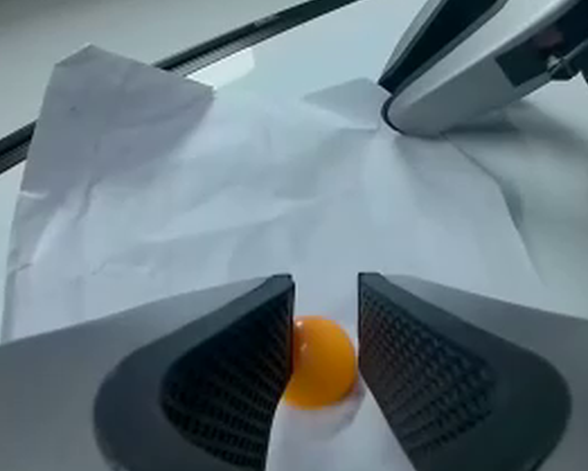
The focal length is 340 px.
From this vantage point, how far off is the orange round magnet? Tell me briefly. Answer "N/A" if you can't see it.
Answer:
About 12.3 centimeters.
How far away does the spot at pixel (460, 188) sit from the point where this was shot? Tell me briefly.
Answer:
Looks like 15.1 centimeters.
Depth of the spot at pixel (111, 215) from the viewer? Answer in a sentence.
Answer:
It's about 14.0 centimeters away.
